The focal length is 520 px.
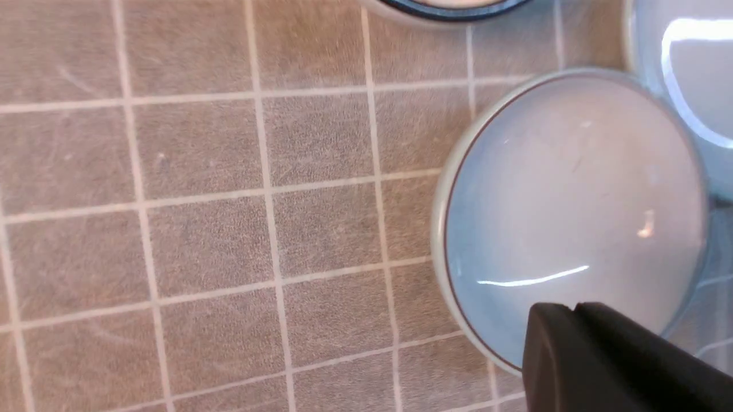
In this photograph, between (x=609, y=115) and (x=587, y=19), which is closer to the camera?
(x=609, y=115)

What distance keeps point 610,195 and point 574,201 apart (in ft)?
0.061

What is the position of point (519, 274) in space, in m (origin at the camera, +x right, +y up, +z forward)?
(0.069, -0.029, 0.237)

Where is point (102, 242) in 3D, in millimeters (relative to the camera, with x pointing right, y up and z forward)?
(-101, -12, 198)

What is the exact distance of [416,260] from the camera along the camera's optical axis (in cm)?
23.6

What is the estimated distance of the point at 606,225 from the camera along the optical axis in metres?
0.245

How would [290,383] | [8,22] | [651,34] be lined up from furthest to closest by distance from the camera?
1. [651,34]
2. [290,383]
3. [8,22]

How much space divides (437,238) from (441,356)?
2.37 inches

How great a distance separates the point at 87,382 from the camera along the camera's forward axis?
0.658ft

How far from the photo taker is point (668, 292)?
0.253 meters

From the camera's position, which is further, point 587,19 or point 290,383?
point 587,19

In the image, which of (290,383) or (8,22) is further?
(290,383)

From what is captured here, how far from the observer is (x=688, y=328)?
0.944 feet

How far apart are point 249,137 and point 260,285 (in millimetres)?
62

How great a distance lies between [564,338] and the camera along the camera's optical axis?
0.325 feet

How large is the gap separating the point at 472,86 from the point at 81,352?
198mm

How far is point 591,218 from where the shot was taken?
0.796 ft

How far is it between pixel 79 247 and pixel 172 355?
0.055 m

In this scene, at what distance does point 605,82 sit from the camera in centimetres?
22.5

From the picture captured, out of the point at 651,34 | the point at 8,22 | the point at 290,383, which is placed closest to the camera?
the point at 8,22

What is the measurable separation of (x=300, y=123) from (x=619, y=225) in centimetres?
15.6

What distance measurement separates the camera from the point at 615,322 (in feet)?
0.341

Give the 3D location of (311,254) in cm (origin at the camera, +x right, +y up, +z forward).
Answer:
(-2.4, -1.8, 22.2)
